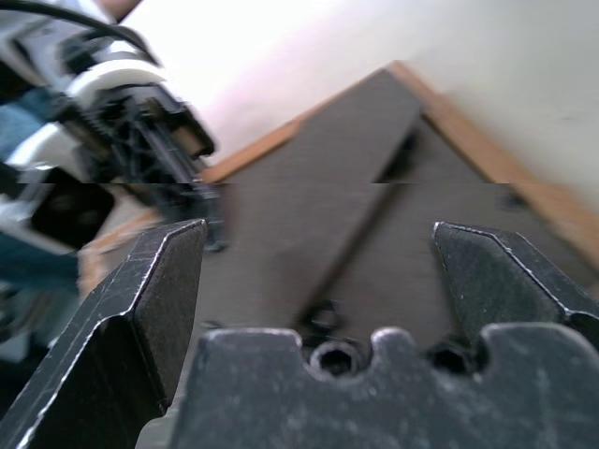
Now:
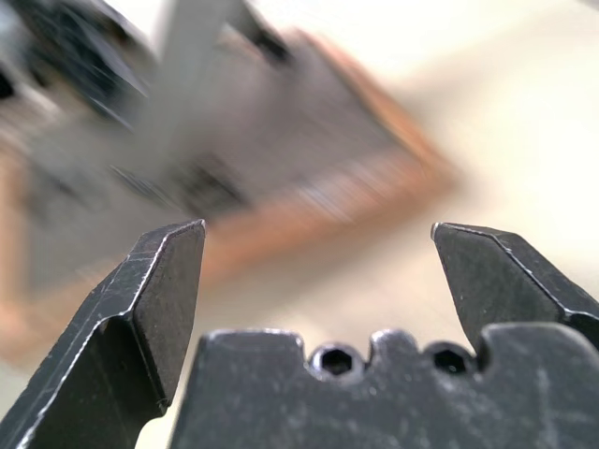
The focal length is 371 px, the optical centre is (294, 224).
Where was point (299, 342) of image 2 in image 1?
on the gripper
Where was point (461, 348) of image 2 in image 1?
on the gripper
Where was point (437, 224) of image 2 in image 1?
on the gripper
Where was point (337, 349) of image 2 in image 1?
on the gripper
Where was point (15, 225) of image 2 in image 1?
hidden
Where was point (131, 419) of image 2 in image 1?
on the gripper
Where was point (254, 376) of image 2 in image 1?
on the gripper
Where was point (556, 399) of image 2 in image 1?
on the gripper
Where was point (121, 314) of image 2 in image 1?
on the gripper
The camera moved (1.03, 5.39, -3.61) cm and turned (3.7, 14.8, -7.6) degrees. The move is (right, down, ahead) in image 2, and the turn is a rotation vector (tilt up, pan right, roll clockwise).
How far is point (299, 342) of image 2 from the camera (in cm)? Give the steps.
In image 1: it moves with the camera, so can't triangulate
Depth: about 5.5 cm
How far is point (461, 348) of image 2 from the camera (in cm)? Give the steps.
In image 1: it moves with the camera, so can't triangulate
Depth: about 5.7 cm
